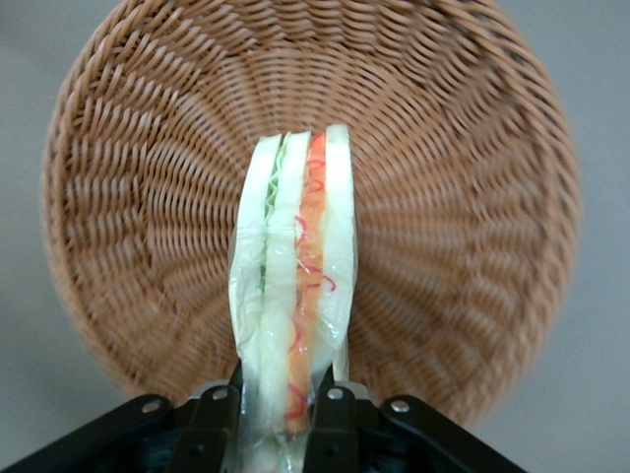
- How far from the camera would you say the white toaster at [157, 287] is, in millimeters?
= not found
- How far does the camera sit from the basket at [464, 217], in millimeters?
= 232
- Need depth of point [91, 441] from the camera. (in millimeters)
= 95
